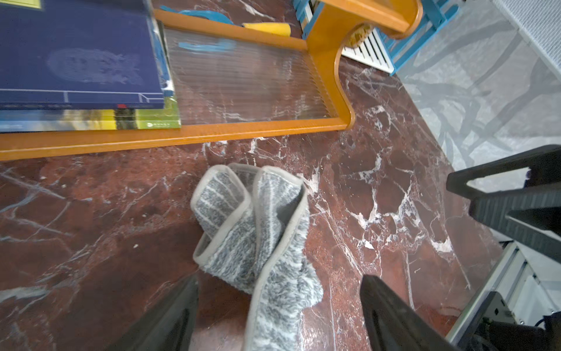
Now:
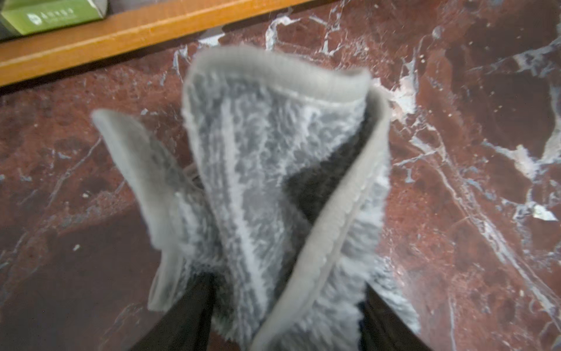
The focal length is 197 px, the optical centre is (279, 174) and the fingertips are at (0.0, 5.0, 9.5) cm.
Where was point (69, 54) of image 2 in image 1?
[160, 142]
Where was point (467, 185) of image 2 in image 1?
[338, 229]
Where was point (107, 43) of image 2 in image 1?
[180, 140]
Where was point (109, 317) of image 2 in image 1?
[153, 288]
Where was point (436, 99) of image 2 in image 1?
[326, 187]
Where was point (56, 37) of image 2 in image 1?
[155, 133]
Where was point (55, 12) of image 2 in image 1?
[161, 123]
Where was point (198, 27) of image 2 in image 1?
[223, 138]
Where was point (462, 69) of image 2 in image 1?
[338, 175]
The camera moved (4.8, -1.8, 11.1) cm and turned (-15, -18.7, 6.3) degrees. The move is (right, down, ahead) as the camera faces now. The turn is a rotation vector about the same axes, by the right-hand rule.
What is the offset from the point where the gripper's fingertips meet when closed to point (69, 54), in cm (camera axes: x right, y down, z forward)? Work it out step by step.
In image 1: (160, 142)
Lens distortion: small
Corrected for the turn = (160, 142) rotated by (15, 18.7, -6.3) degrees = (226, 103)
Parallax in x = 226 - 69 = 157 px
Pixels from centre = 226 - 279 = -53 px
Depth = (focal length * move right - pixels from centre * move ahead) / parallax = (197 * 4.8 - (-53) * 11.1) / 157 = (945.6 - (-588.3)) / 157 = 1533.9 / 157 = 9.8 cm
Right of the camera ≈ -10.5 cm
Down from the camera ≈ -5.6 cm
From the fingertips = (right, down, depth) - fingertips = (-10.5, -5.6, 9.8) - (0.0, 5.0, 9.5) = (-10.5, -10.6, 0.3) cm
Between the fingers? no
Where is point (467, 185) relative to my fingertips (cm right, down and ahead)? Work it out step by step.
In image 1: (338, 229)
Lens distortion: small
Corrected for the turn = (338, 229) rotated by (15, 18.7, -6.3) degrees = (419, 169)
Parallax in x = 419 - 467 = -48 px
Pixels from centre = 419 - 279 = 140 px
Depth = (focal length * move right - pixels from centre * move ahead) / parallax = (197 * 4.8 - 140 * 11.1) / (-48) = (945.6 - 1554) / (-48) = -608.4 / (-48) = 12.7 cm
Right of the camera = (x - centre x) * depth / focal length = (467 - 279) * 12.7 / 197 = 12.1 cm
Down from the camera = (y - centre y) * depth / focal length = (185 - 174) * 12.7 / 197 = 0.7 cm
From the fingertips = (right, down, depth) - fingertips = (12.1, 0.7, 12.7) - (0.0, 5.0, 9.5) = (12.1, -4.3, 3.2) cm
Between the fingers? no
